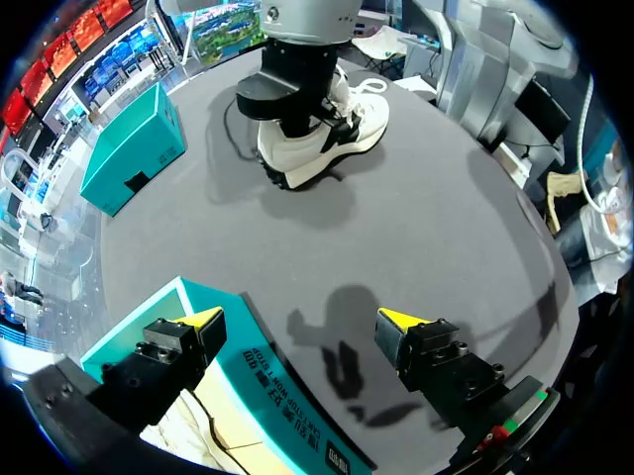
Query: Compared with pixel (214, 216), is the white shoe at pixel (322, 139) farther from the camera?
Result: No.
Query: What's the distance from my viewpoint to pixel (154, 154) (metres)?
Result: Roughly 0.371 metres.
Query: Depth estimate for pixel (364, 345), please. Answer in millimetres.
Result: Roughly 247 millimetres.
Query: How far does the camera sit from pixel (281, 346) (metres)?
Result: Roughly 0.257 metres.
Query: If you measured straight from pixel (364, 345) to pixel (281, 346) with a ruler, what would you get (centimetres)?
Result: Roughly 11.1 centimetres.
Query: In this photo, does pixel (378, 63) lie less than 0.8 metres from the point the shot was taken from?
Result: No.
